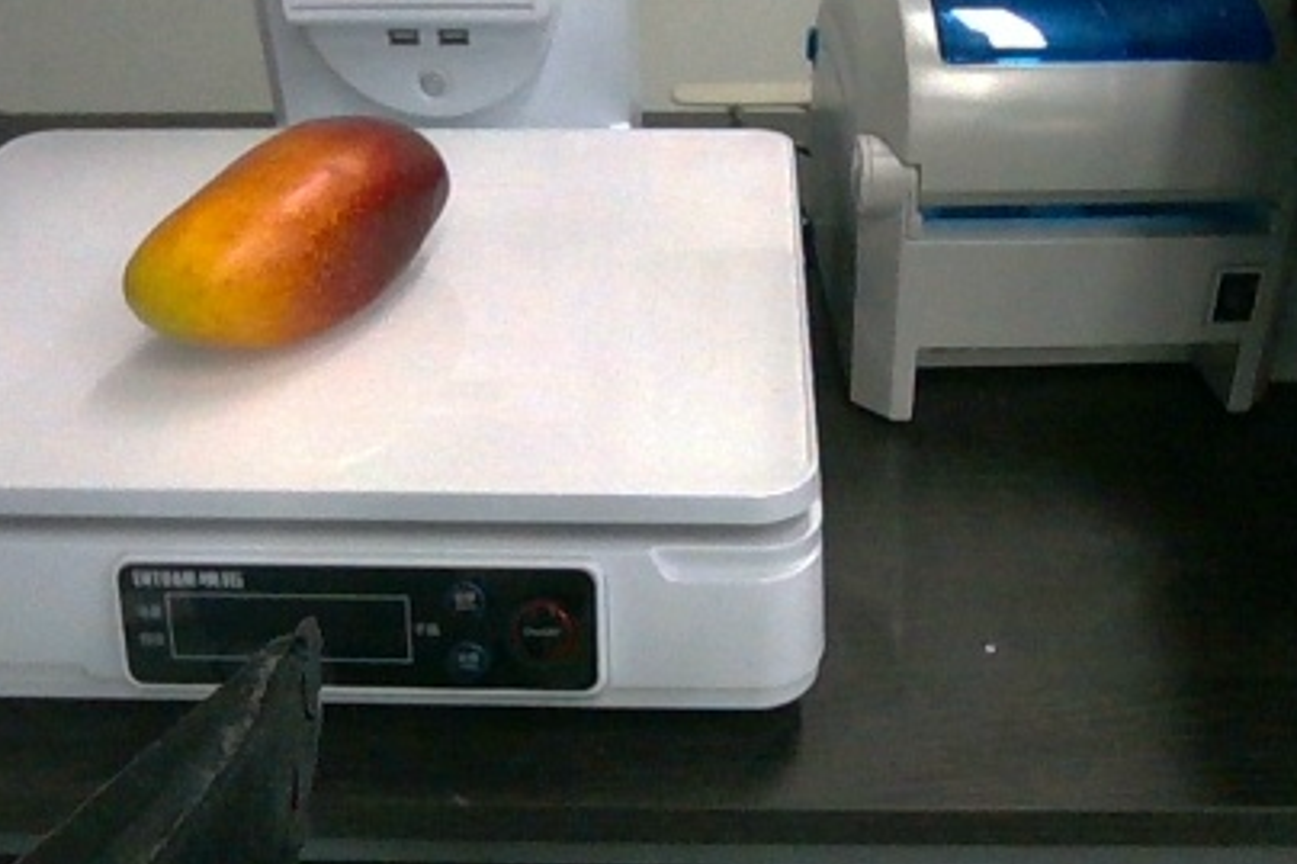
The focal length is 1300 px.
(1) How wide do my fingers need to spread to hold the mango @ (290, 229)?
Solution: 5.9 cm.
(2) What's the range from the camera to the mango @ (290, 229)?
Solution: 38.6 cm.
